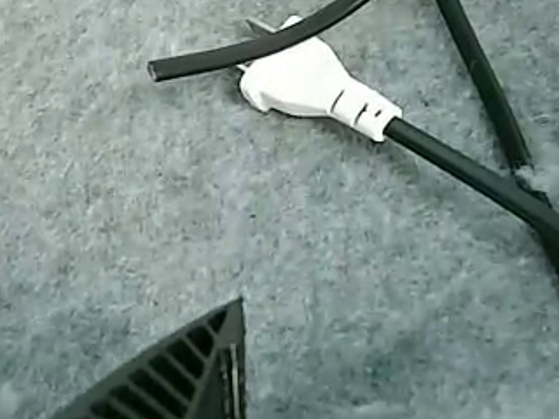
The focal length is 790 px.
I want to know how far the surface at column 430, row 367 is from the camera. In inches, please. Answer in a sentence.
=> I'd say 7 inches.
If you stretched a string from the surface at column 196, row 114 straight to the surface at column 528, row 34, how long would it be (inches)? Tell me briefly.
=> Estimated: 3 inches.
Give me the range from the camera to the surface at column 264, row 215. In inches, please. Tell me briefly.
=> About 8 inches.
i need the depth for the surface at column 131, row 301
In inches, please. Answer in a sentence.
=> I'd estimate 8 inches.
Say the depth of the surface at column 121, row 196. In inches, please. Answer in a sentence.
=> I'd say 8 inches.
